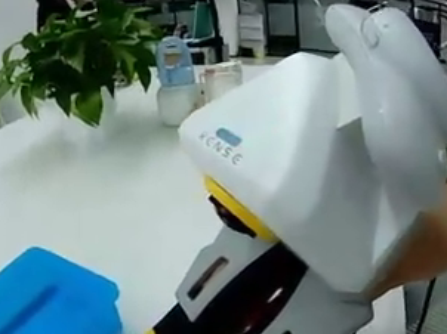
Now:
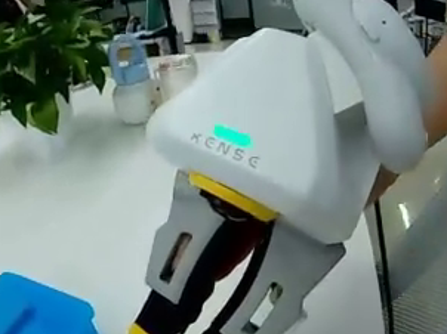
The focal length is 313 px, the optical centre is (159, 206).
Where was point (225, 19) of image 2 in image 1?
[271, 36]
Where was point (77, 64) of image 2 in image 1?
[125, 60]
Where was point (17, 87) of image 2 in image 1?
[63, 76]
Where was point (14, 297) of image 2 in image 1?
[38, 272]
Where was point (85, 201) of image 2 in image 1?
[120, 192]
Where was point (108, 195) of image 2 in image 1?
[144, 189]
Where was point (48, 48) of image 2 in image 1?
[97, 41]
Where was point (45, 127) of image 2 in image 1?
[87, 118]
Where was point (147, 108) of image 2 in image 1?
[188, 111]
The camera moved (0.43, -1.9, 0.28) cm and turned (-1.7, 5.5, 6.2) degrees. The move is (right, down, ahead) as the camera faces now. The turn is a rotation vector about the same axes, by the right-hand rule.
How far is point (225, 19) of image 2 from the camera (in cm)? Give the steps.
Same point in image 1: (271, 36)
Lens distortion: too large to triangulate
Depth by eye ~ 502.8 cm
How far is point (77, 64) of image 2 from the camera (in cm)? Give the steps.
Same point in image 1: (125, 60)
Lens distortion: too large to triangulate
Depth by eye ~ 52.5 cm
